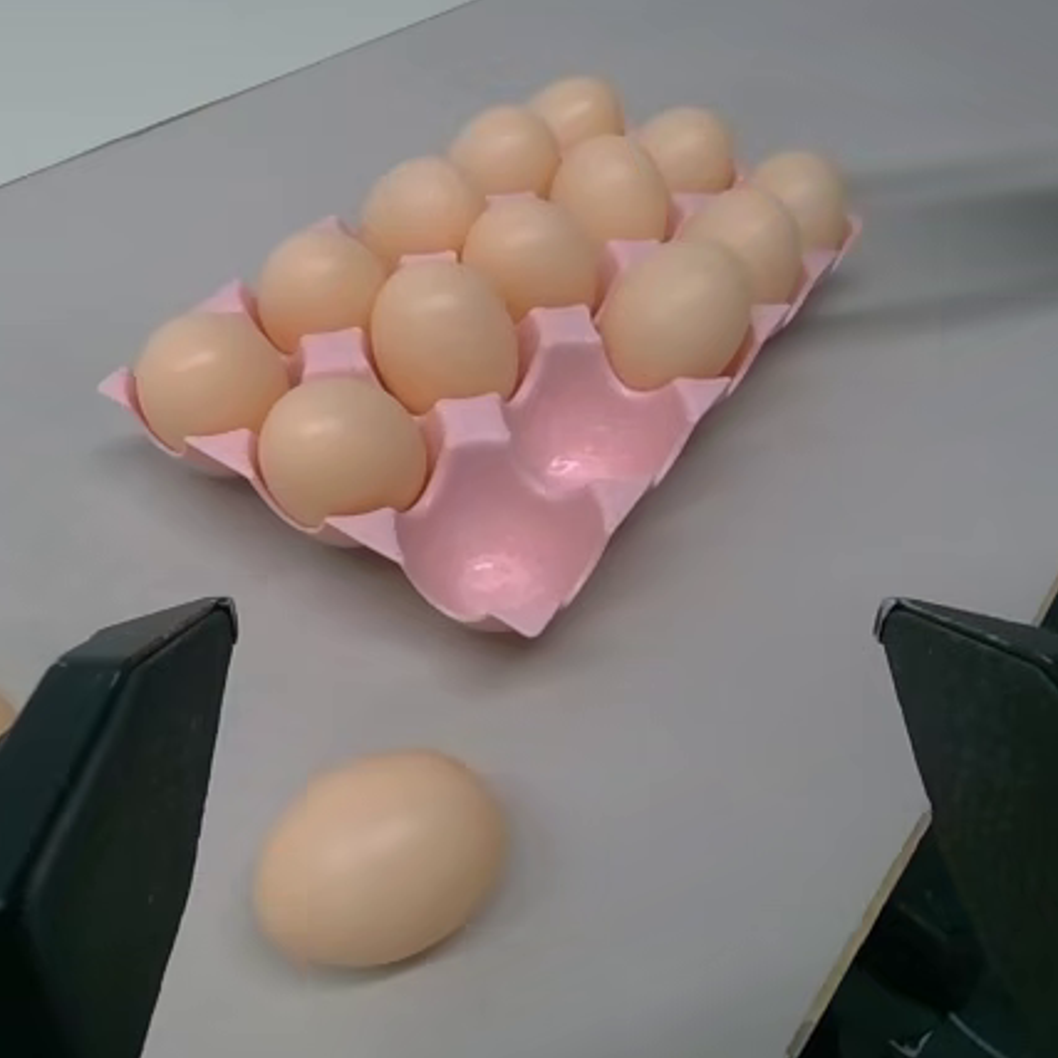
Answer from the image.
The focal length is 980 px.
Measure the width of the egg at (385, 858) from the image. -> I'd put it at 4.8 centimetres.
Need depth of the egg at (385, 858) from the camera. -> Depth: 17.2 centimetres.
